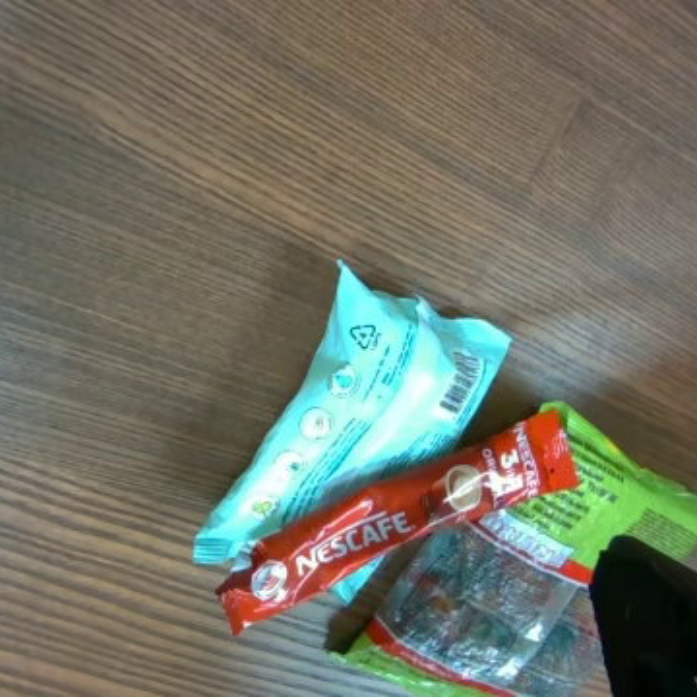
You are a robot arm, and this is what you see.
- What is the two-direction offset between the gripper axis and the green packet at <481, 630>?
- Right 9.1 cm and down 17.1 cm
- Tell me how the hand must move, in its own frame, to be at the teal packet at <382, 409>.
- Right 3.6 cm, down 4.8 cm and forward 12.6 cm
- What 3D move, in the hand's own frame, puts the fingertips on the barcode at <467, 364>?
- Right 7.0 cm, down 3.9 cm and forward 14.3 cm
